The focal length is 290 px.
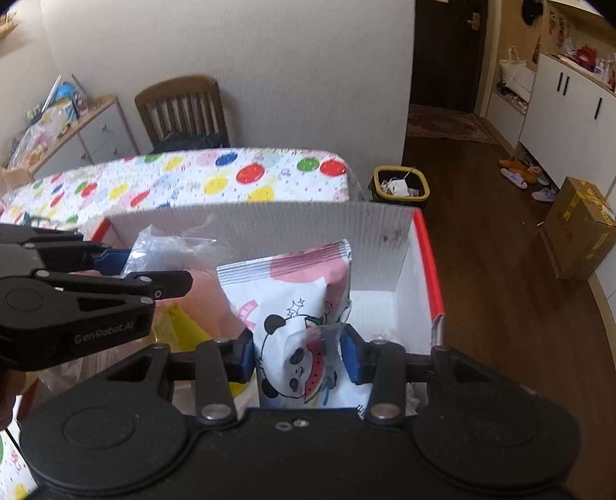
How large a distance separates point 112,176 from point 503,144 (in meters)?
2.672

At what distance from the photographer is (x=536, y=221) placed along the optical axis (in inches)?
51.76

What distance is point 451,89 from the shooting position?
208.0 cm

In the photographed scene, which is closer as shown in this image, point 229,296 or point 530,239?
point 229,296

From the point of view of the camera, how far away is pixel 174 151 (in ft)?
3.290

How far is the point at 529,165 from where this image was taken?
158.7 cm

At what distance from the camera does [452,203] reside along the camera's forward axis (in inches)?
56.55

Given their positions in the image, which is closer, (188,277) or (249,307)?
(249,307)

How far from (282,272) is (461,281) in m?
1.209

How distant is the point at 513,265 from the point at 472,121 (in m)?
1.793

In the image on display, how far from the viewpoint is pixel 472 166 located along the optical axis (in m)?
1.674

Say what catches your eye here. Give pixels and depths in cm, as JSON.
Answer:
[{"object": "yellow-rimmed bin", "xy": [400, 184], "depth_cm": 114.9}, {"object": "wooden chair", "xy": [180, 112], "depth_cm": 104.5}, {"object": "box", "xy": [269, 227], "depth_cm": 22.6}]

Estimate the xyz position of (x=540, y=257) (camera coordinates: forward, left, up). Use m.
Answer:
(1.150, -1.277, 0.032)

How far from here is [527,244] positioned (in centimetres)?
121.2

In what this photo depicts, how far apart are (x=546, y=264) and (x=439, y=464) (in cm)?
166.5

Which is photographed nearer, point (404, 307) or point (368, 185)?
point (404, 307)

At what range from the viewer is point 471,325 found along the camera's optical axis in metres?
0.981

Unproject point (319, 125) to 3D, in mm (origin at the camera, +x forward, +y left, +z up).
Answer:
(1099, -69, 573)
